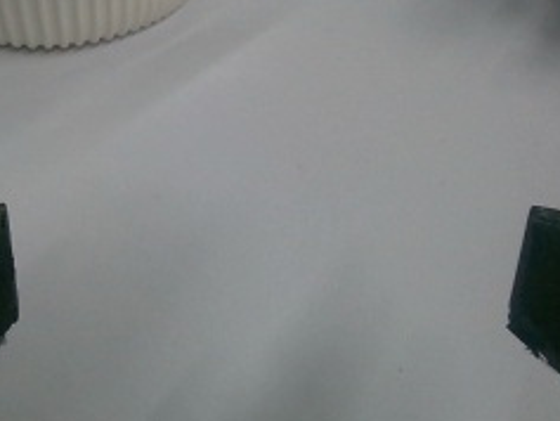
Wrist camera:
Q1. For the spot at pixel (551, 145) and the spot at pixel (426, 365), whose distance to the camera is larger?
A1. The spot at pixel (551, 145).

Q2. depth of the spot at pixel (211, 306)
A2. 164 mm.

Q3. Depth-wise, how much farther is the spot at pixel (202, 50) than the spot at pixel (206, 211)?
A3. 66 mm.

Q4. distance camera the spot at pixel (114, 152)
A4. 198 mm.

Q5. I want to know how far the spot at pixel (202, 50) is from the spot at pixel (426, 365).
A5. 177 mm.

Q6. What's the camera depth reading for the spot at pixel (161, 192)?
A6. 190 mm.

